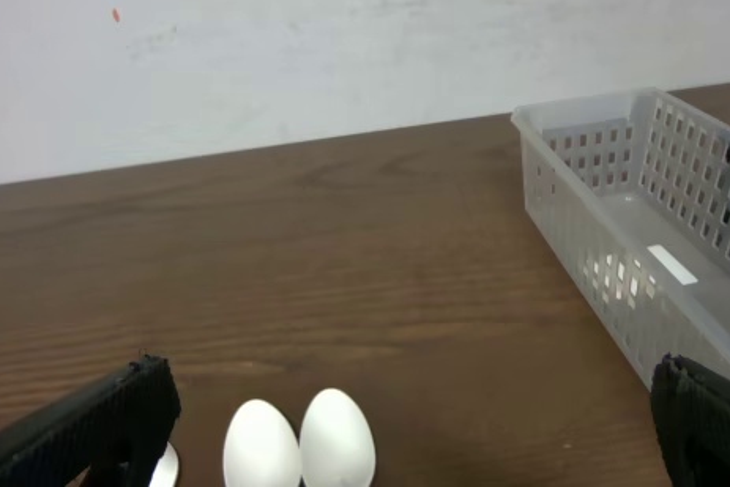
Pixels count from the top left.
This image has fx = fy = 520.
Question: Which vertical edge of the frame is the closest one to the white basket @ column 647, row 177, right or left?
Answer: right

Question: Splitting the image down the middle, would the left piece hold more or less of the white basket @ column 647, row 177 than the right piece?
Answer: less

